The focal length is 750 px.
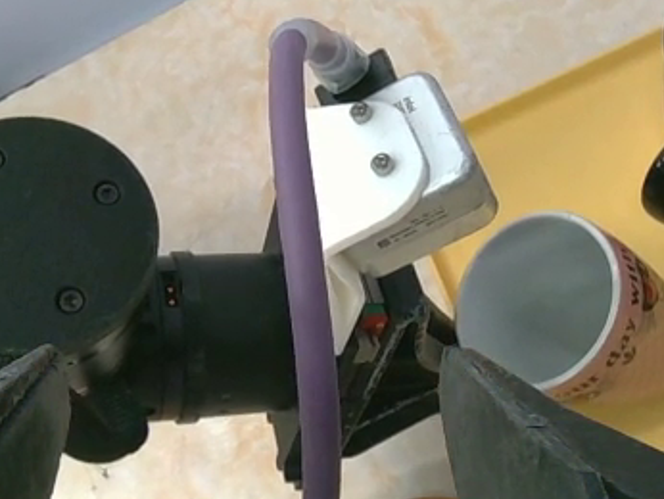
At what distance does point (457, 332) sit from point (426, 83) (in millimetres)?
128

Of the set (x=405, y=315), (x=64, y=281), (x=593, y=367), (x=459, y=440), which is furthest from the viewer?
(x=593, y=367)

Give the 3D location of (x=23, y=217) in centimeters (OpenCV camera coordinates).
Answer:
(-6.8, -0.7, 16.2)

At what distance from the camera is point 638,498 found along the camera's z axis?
0.08 metres

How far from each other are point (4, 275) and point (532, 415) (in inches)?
4.36

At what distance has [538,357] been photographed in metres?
0.29

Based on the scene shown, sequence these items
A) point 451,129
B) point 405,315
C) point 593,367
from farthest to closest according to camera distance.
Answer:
point 593,367
point 405,315
point 451,129

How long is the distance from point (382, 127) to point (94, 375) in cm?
9.5

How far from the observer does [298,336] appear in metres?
0.14

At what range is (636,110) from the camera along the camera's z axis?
39.9 centimetres

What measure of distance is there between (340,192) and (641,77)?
0.912 ft

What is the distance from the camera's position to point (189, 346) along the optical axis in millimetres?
229

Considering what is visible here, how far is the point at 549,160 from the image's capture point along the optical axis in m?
0.40

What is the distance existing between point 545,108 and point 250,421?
232 mm

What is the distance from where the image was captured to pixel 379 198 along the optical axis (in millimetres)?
187

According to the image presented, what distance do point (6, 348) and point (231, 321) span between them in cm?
9.2

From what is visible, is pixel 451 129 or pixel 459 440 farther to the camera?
pixel 451 129

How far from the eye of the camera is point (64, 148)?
17.0 cm

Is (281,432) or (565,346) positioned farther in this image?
(565,346)

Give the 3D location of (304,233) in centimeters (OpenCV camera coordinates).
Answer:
(-0.6, -0.3, 14.5)

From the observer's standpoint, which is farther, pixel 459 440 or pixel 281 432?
pixel 281 432

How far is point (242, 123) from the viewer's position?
1.631ft

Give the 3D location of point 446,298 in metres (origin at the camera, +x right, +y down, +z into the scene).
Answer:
(0.058, 0.025, 0.388)
